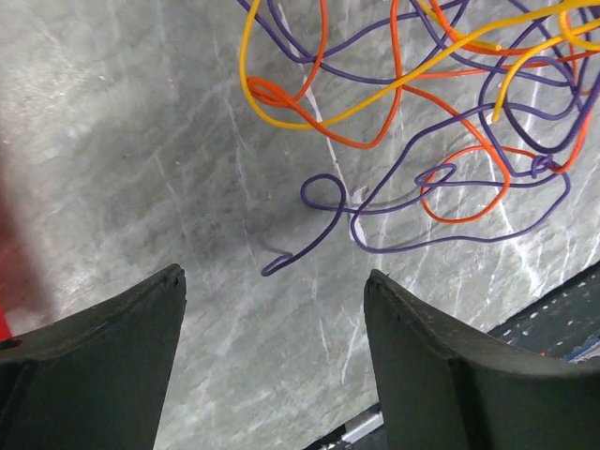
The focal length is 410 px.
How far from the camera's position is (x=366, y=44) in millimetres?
167

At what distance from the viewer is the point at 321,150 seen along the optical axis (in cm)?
17.6

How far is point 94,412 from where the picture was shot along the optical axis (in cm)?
7.9

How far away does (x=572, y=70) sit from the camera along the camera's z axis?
0.689 ft

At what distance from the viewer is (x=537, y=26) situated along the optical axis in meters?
0.194

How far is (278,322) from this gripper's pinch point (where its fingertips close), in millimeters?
58

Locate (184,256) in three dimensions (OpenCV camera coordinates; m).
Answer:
(-0.049, 0.013, 0.170)

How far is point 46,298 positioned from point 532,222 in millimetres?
253

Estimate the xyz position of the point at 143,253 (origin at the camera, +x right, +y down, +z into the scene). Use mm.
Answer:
(-64, 12, 163)

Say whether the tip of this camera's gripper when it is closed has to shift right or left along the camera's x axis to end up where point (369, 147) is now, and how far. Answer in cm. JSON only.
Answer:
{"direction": "right", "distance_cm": 4.1}

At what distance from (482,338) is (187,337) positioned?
136 mm

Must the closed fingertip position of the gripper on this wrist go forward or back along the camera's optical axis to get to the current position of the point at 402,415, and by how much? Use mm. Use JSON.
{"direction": "back", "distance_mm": 52}

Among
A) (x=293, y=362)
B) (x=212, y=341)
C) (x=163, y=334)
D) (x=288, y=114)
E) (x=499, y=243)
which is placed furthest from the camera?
(x=499, y=243)

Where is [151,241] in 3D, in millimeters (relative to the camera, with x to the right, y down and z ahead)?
(-60, 7, 163)

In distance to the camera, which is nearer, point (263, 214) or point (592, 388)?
point (592, 388)

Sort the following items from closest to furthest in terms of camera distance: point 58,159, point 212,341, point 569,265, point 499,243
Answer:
point 58,159 < point 212,341 < point 499,243 < point 569,265

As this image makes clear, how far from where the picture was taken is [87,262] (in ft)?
0.514

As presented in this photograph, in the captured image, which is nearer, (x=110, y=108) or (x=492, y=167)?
(x=110, y=108)

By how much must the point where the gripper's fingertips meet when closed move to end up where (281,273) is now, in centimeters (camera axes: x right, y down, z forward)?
(0.1, 0.4, 4.1)

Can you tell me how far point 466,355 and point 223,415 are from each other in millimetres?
169

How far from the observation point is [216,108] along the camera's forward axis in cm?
15.4

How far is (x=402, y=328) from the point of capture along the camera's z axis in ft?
0.319

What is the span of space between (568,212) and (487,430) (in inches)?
9.28

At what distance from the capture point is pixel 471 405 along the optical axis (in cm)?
6.1

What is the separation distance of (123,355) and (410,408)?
0.067 meters

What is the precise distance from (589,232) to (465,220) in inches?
4.14

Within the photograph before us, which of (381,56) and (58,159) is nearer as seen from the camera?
(58,159)
